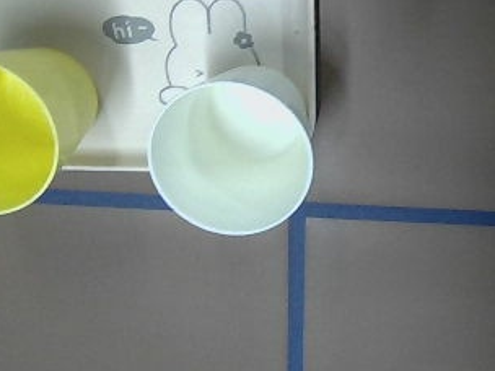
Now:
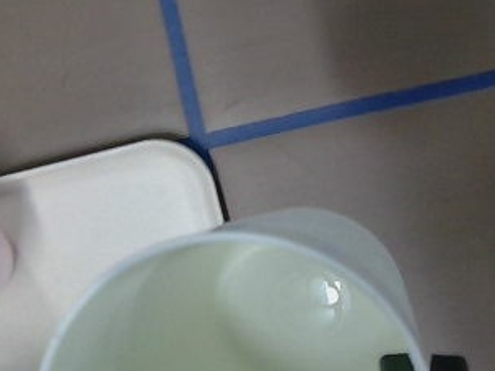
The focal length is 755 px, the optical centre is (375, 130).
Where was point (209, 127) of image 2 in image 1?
out of view
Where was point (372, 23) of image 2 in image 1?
out of view
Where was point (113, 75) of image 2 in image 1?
out of view
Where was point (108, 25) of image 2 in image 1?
out of view
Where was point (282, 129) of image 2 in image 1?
out of view
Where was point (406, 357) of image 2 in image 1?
on the gripper
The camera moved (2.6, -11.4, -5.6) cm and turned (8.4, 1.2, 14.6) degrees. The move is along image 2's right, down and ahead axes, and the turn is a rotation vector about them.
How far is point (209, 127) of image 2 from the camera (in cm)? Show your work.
Match in image 1: out of view, so can't triangulate
Estimated depth ≈ 45.3 cm
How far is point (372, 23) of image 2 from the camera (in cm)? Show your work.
Match in image 1: out of view, so can't triangulate
Estimated depth ≈ 45.1 cm
